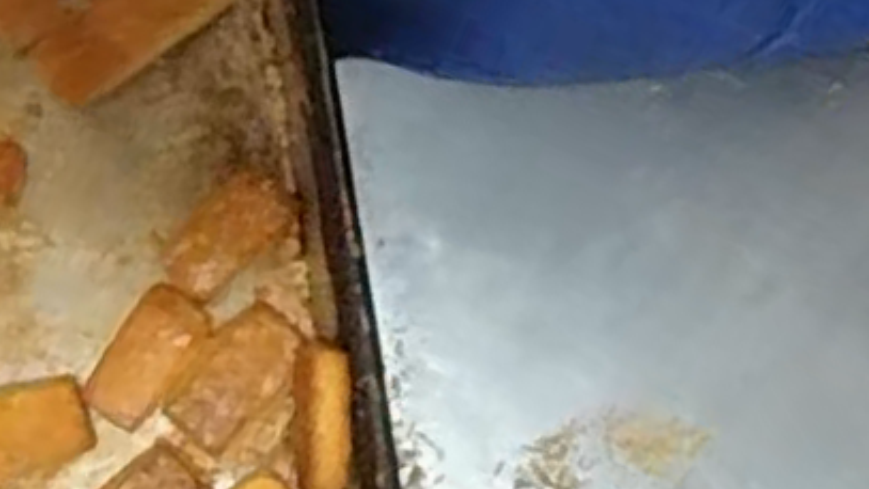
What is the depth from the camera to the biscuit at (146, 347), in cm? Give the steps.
Opposite edges: (186, 294), (105, 420)
Real size parallel to the image plane ~ 5.7 cm
Size in pixels = sqrt((186 - 105)**2 + (420 - 294)**2) = 150 px
Focal length ~ 1360 px
Distance = focal length * real size / size in pixels = 1360 * 5.7 / 150 = 51.7 cm
